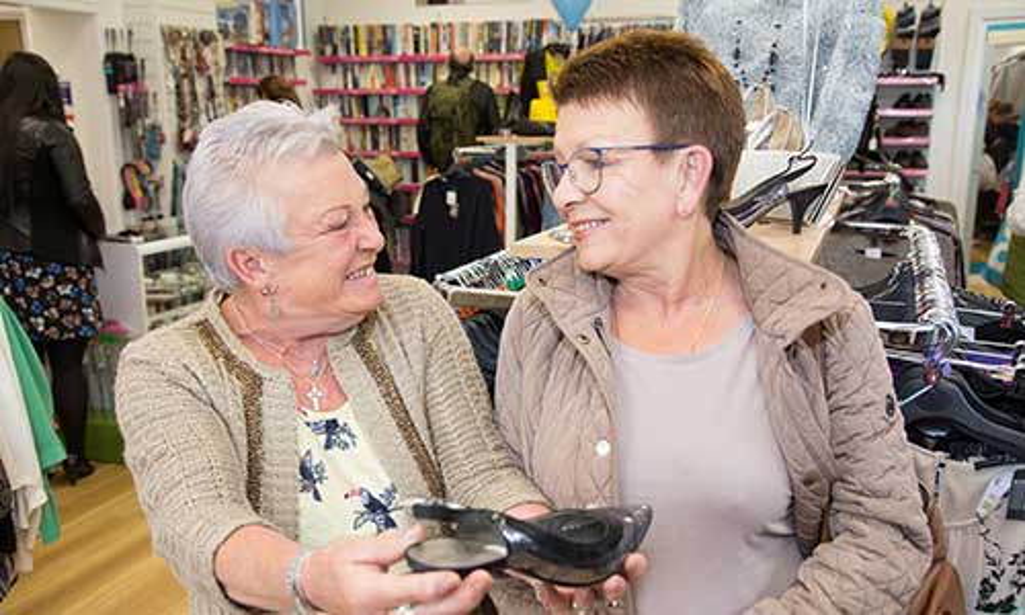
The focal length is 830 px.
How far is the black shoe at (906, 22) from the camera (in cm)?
743.8
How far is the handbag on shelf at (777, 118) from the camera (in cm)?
186.0
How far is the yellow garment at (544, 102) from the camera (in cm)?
478.5
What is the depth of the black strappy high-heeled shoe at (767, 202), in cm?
167.5
